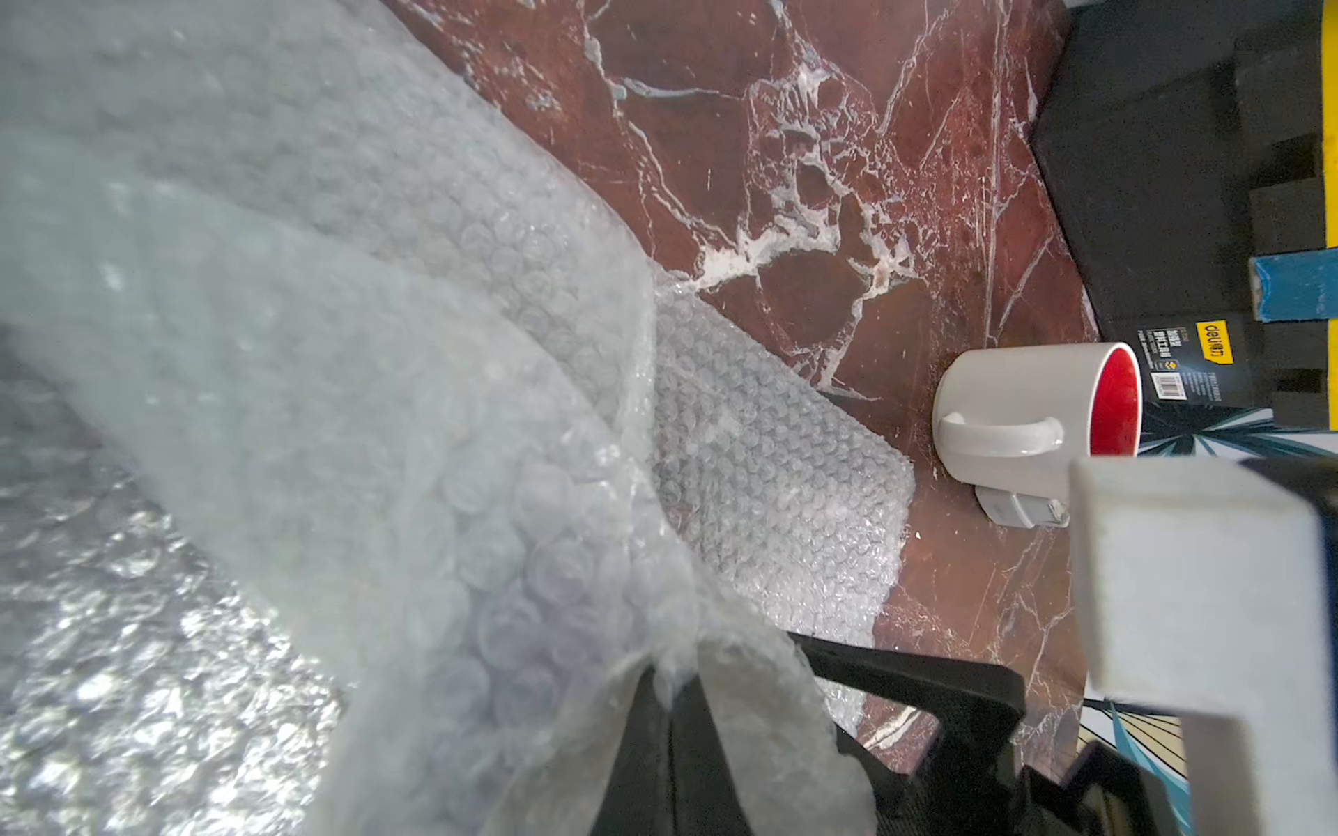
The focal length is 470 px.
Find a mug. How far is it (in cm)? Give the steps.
Location: (1033, 407)
Edge pixels: (1034, 346), (1040, 497)
Size in pixels = √((1040 − 1034)² + (497 − 346)²) = 151 px
Actual size ≈ 8.1 cm
Depth = focal length × actual size / size in pixels = 470 × 8.1 / 151 = 25.2 cm
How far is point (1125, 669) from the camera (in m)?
0.062
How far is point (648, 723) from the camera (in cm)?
7.6
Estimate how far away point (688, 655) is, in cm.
9.4
